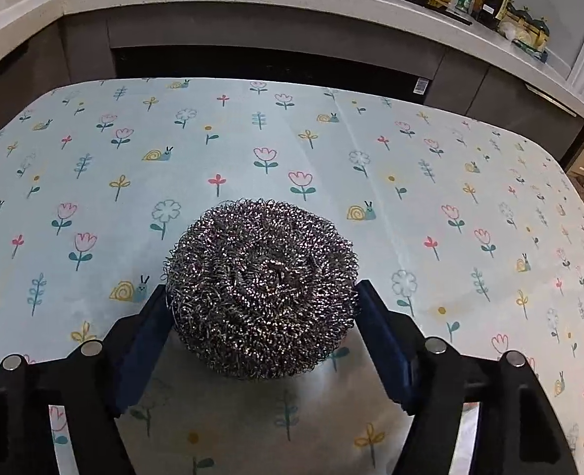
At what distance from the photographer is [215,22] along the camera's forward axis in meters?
0.37

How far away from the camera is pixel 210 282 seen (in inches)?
3.99

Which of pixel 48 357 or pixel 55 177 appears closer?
pixel 48 357

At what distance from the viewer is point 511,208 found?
0.689ft

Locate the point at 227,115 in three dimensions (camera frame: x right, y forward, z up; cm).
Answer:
(-4.9, 21.6, 9.4)

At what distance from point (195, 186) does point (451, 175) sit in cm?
19.4

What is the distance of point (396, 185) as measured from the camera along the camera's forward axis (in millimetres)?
199

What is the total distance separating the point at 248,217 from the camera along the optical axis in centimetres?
12.0

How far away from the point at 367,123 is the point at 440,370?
0.21m

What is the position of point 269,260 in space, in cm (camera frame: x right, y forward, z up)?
(-0.8, 10.9, -0.8)

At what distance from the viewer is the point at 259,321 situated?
96 millimetres

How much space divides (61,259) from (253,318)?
4.60 inches

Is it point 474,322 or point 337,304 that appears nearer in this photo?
point 337,304

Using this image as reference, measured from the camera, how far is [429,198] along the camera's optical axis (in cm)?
19.7

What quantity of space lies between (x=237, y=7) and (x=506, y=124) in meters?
0.64

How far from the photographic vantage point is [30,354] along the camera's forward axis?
0.323 ft

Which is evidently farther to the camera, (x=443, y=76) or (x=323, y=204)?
(x=443, y=76)

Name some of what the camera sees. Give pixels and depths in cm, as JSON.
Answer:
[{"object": "steel scourer", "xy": [262, 294], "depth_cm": 10.1}]
